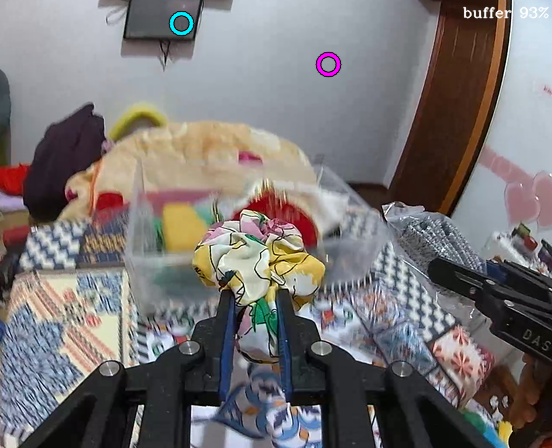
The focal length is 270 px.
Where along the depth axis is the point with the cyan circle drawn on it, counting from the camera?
~103.0 centimetres
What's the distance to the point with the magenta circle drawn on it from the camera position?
~155.7 centimetres
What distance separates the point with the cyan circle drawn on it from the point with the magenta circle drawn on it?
~100.0 centimetres
